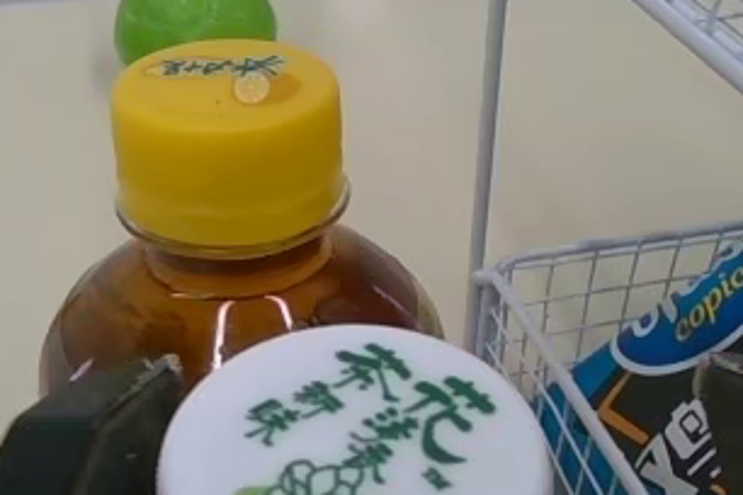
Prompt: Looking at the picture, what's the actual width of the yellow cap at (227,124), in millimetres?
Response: 28

